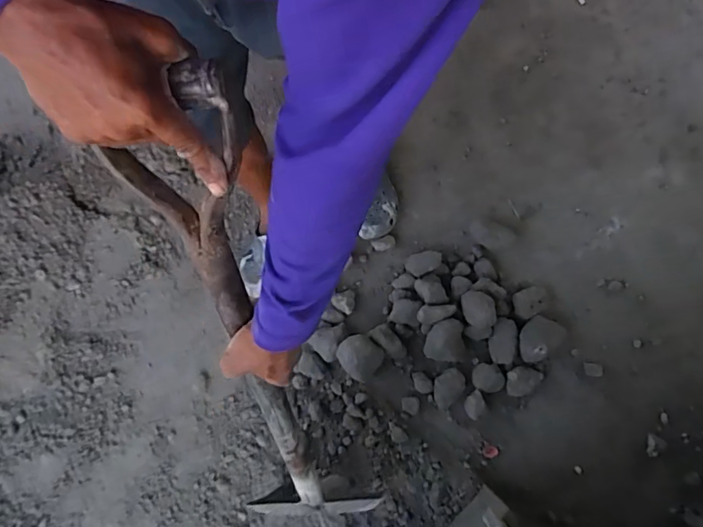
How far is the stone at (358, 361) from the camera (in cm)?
103.7
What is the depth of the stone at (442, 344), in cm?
108.8
